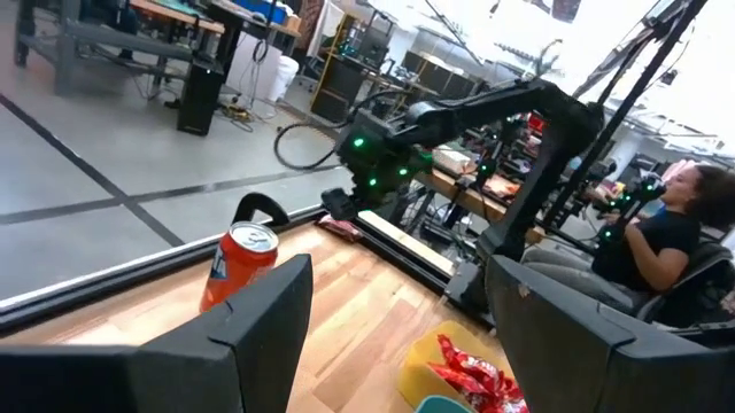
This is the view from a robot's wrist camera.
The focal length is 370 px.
Give me the depth of the point at [177, 85]. Report lengths in centimetres.
=> 386 centimeters
distance camera the point at [412, 31]
Report lengths in centimetres.
=> 513 centimeters
Depth estimate for the point at [67, 108], please. Report lengths in centimetres.
=> 268 centimeters
